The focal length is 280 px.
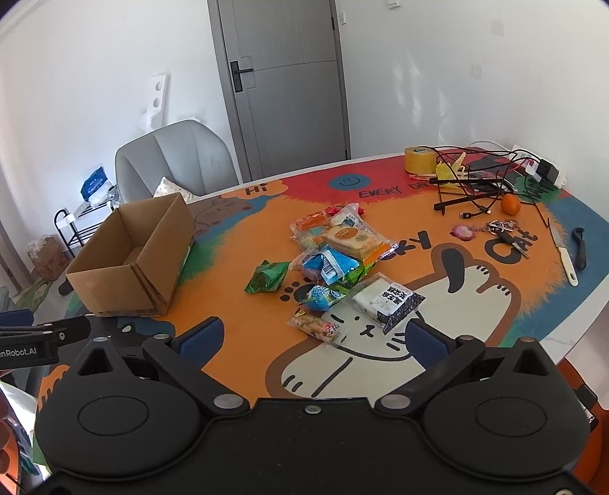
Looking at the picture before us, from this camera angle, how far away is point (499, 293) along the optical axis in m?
0.318

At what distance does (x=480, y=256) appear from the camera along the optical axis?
15.03 inches

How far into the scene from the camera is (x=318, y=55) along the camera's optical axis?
168.6cm

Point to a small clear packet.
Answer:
(313, 325)

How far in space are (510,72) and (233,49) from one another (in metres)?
1.691

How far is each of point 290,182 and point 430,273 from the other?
1.356 ft

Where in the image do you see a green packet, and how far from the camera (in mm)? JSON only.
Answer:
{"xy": [266, 277], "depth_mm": 356}

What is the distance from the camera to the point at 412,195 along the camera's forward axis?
0.549m

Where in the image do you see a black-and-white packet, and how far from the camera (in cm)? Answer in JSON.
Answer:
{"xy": [388, 300], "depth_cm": 30.1}

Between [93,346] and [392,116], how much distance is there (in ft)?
5.209

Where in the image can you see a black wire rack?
(475, 179)

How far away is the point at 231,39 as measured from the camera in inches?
57.78

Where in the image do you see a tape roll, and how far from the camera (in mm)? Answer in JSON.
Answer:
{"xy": [418, 159], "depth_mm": 608}

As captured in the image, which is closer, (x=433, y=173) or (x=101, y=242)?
(x=101, y=242)

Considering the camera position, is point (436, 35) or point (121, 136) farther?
point (121, 136)

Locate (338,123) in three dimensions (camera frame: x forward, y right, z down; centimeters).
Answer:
(203.0, 19.3, -98.3)

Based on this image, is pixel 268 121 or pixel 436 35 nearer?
pixel 436 35

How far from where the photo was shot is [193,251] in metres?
0.486

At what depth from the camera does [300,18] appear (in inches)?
58.66

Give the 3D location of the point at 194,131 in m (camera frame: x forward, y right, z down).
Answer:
(0.988, -0.471, -0.474)

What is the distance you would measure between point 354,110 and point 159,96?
53.93 inches

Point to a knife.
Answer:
(565, 258)

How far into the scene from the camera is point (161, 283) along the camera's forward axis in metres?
0.345
